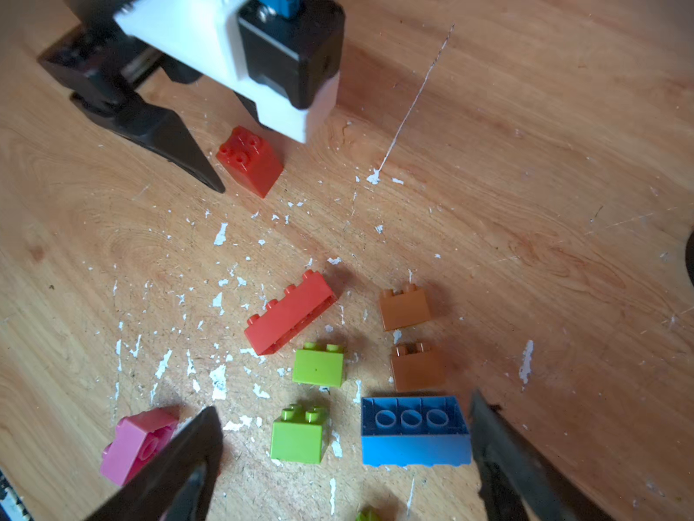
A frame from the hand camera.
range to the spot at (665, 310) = 21 centimetres.
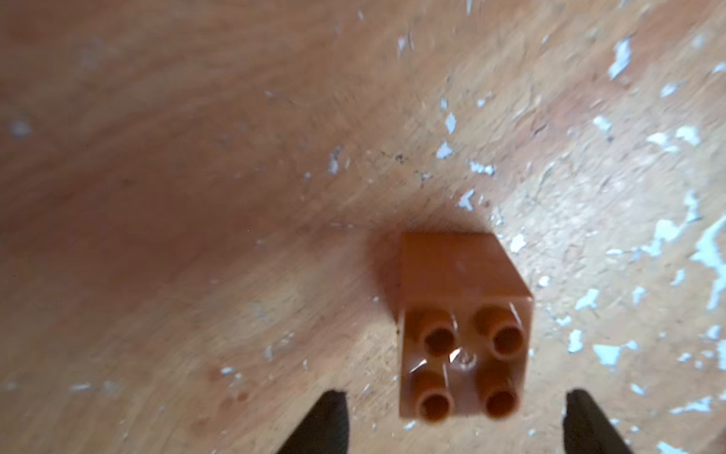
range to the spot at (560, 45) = 11 centimetres.
